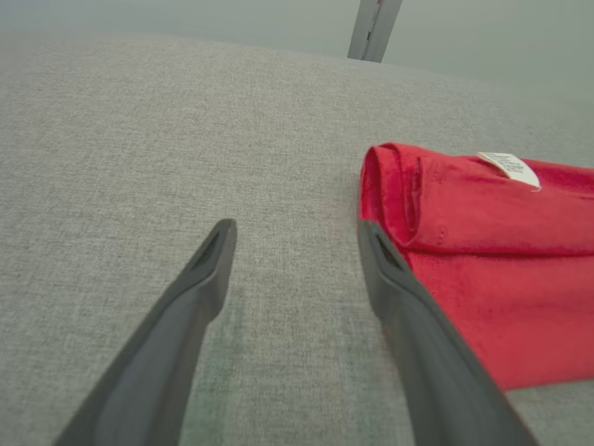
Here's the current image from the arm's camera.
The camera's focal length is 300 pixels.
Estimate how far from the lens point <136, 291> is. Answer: 0.124 m
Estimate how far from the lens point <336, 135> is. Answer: 0.210 m
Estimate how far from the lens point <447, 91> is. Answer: 0.290 m
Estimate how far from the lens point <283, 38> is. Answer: 0.569 m
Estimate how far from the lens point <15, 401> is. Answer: 0.096 m
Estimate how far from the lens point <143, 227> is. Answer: 0.142 m
